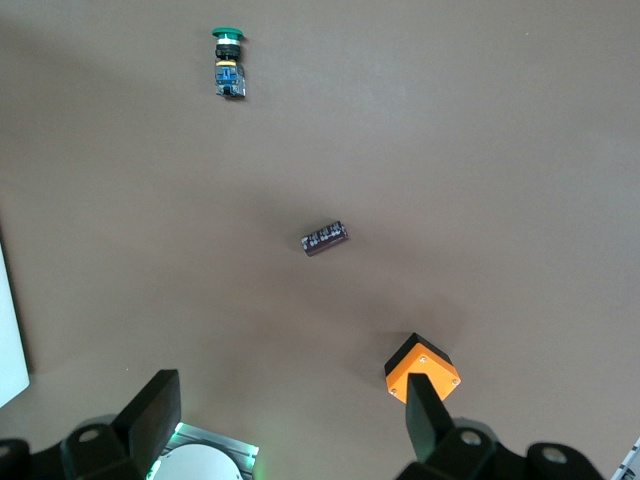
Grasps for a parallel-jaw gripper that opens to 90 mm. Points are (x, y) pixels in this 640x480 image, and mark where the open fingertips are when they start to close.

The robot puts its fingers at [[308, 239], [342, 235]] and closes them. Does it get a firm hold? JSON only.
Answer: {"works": false, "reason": "too_narrow"}

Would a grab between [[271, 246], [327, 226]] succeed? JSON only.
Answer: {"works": false, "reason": "finger_hits_object"}

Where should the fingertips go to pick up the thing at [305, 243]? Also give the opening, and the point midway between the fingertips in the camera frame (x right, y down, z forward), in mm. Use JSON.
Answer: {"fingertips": [[318, 222], [332, 252]], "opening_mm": 49, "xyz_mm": [4, -6, 555]}

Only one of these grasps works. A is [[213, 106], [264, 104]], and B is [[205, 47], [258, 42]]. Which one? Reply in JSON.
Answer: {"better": "B", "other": "slips"}

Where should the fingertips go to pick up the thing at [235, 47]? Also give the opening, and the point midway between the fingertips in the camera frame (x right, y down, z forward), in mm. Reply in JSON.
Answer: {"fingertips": [[213, 64], [251, 64]], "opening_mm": 51, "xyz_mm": [-117, -230, 500]}

